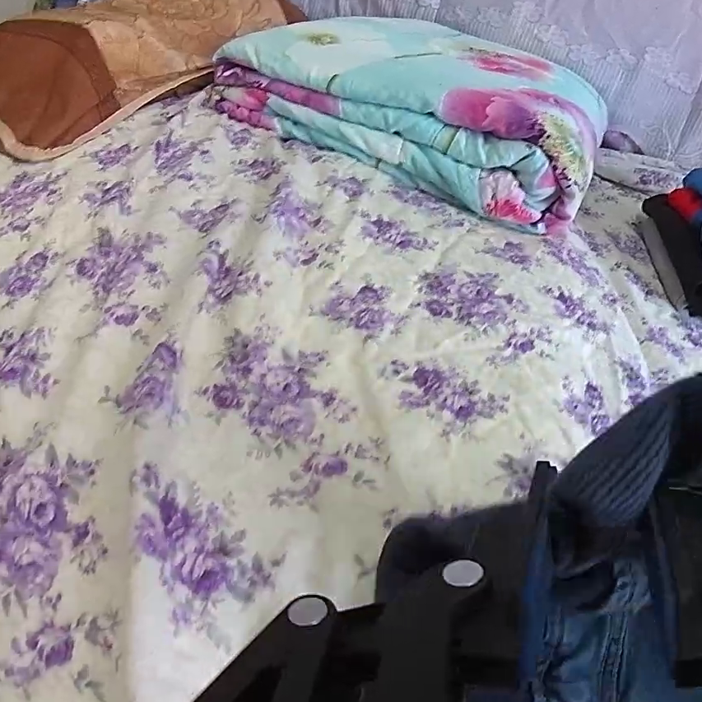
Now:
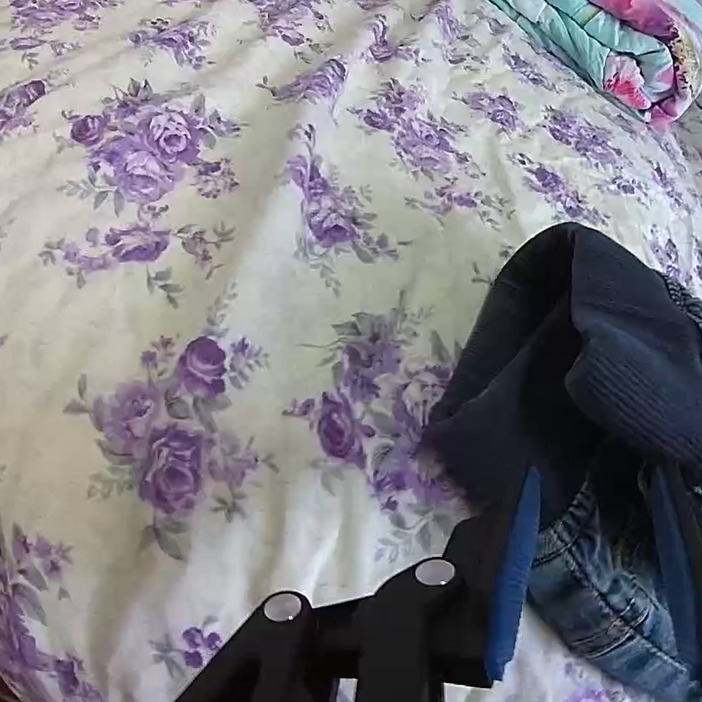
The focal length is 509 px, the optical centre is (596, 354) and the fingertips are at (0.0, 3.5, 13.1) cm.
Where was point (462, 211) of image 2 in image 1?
[332, 484]
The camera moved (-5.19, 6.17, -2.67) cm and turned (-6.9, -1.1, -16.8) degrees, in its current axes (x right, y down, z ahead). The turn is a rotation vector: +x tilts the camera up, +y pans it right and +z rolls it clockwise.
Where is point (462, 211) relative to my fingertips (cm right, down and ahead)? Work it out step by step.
Match in image 1: (332, 484)
Lens distortion: too large to triangulate
Depth by eye ≈ 21.7 cm
Right of the camera ≈ -6.1 cm
Down from the camera ≈ -6.4 cm
Offset = (right, down, depth) − fingertips = (-6.1, -6.4, 21.7) − (0.0, 3.5, 13.1) = (-6.1, -9.9, 8.6) cm
Would closing now pinch that exact spot? no
